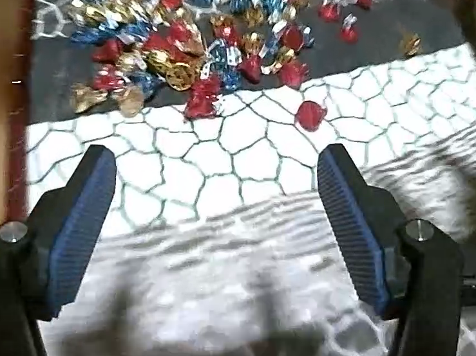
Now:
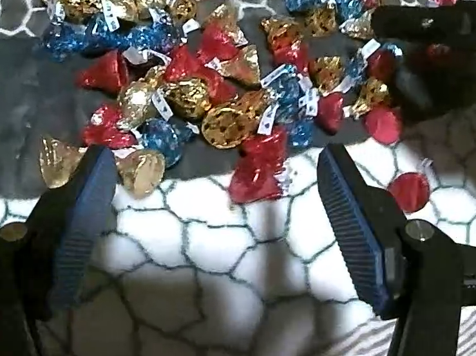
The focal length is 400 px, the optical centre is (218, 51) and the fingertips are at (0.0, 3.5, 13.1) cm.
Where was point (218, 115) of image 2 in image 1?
[175, 68]
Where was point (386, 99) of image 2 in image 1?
[292, 59]
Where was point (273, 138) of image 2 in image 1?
[210, 81]
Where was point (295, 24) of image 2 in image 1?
[230, 17]
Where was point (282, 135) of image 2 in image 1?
[216, 81]
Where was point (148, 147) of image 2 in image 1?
[133, 87]
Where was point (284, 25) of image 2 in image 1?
[221, 18]
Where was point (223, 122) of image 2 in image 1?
[178, 72]
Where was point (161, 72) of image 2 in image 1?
[141, 46]
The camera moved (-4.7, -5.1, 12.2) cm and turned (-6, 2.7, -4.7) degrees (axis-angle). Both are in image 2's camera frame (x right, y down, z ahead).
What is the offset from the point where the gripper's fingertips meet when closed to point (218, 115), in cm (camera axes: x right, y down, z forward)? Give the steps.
In image 1: (175, 68)
Lens distortion: small
Corrected for the turn = (175, 68) rotated by (6, -2.7, 4.7) degrees = (156, 22)
Disparity in y = 22 - 115 = -93 px
Pixels from centre = 22 - 51 = -29 px
Depth = (focal length * move down - pixels from centre * move ahead) / disparity = (400 * (-5.1) - (-29) * 12.2) / (-93) = (-2040 - (-353.8)) / (-93) = -1686.2 / (-93) = 18.1 cm
Right of the camera = (x - centre x) * depth / focal length = (218 - 218) * 18.1 / 400 = 0.0 cm
Down from the camera = (y - centre y) * depth / focal length = (115 - 51) * 18.1 / 400 = 2.9 cm
Offset = (right, down, depth) - fingertips = (0.0, 2.9, 18.1) - (0.0, 3.5, 13.1) = (0.0, -0.6, 5.0) cm
Would the fingertips close on that exact spot? no
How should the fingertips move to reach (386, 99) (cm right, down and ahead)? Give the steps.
In image 1: (292, 59)
Lens distortion: too large to triangulate
Depth by eye ≈ 21.2 cm
Right of the camera ≈ 9.6 cm
Down from the camera ≈ 2.7 cm
Offset = (right, down, depth) - fingertips = (9.6, 2.7, 21.2) - (0.0, 3.5, 13.1) = (9.6, -0.8, 8.1) cm
Would the fingertips close on that exact spot? no
